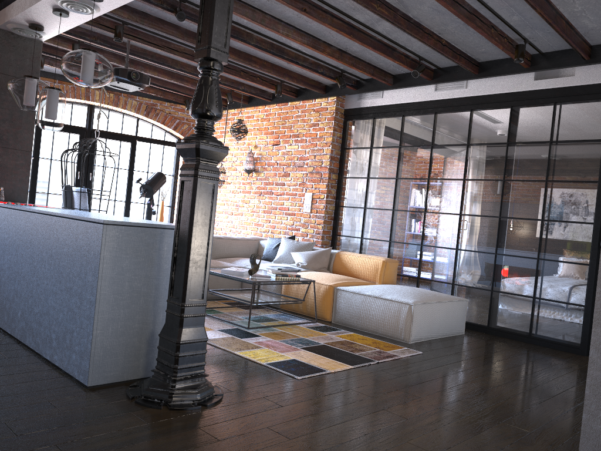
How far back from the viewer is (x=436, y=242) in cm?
575

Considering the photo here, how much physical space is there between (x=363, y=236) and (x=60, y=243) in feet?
13.6

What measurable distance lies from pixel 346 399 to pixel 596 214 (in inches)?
126

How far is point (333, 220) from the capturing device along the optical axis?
6791mm

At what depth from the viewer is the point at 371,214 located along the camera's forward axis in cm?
638

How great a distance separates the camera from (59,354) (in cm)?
282

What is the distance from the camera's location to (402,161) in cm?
612

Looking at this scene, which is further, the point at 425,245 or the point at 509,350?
the point at 425,245

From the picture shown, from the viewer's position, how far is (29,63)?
4.96m

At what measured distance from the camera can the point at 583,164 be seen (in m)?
4.77

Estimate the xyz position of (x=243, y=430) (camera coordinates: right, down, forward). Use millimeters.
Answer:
(-247, 878, 2273)

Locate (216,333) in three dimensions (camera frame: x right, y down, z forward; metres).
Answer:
(-0.65, 0.81, 4.03)

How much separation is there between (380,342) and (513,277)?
5.72 feet

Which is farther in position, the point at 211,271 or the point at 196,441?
the point at 211,271

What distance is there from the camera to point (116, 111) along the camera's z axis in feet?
27.1

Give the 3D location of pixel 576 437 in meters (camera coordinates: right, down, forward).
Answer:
(1.38, 1.04, 2.60)

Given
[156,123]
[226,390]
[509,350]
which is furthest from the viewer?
[156,123]

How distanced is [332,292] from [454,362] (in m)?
1.44

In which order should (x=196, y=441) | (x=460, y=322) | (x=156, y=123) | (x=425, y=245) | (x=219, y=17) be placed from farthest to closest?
(x=156, y=123) > (x=425, y=245) > (x=460, y=322) > (x=219, y=17) > (x=196, y=441)

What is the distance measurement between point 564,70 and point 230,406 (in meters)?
4.46

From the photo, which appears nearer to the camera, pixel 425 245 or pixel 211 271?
pixel 211 271

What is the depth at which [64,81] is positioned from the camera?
7686 mm

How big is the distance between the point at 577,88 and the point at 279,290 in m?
3.46
